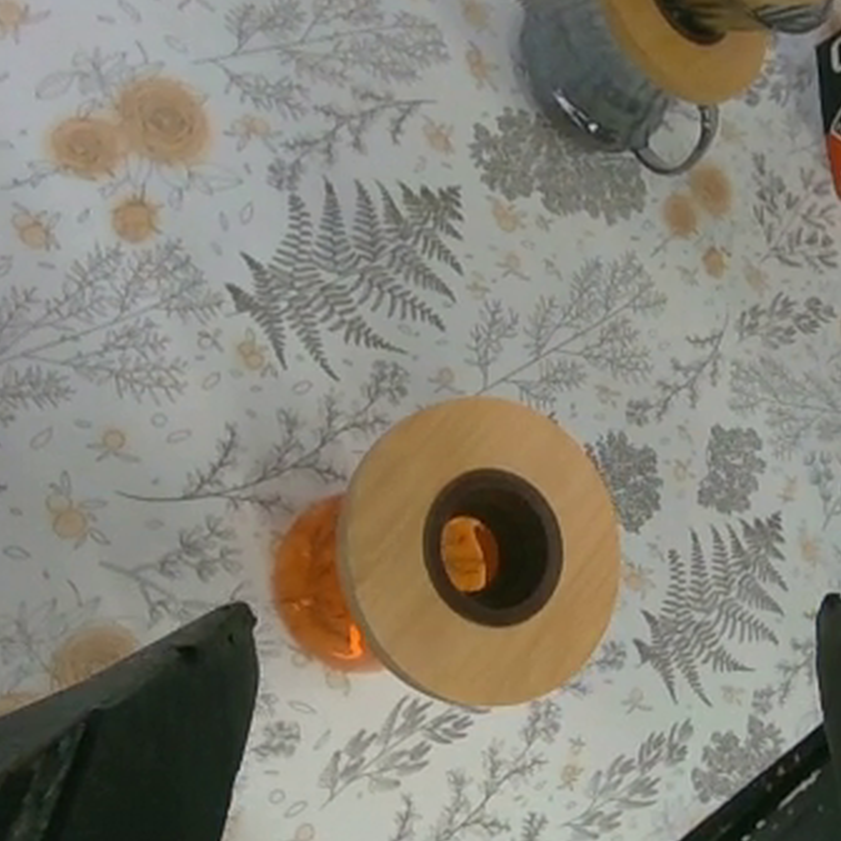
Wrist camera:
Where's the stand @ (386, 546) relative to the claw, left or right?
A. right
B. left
B.
